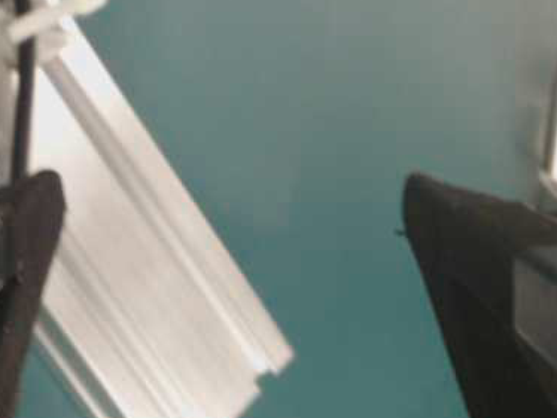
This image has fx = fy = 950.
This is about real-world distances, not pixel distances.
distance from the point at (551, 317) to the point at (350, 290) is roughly 26 cm
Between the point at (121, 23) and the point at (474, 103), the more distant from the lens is the point at (474, 103).
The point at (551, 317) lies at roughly 10 cm from the camera.
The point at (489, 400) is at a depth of 14 cm.
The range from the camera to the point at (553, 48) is 47 cm.
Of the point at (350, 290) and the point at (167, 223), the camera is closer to the point at (167, 223).
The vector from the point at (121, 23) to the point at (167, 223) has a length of 8 cm.
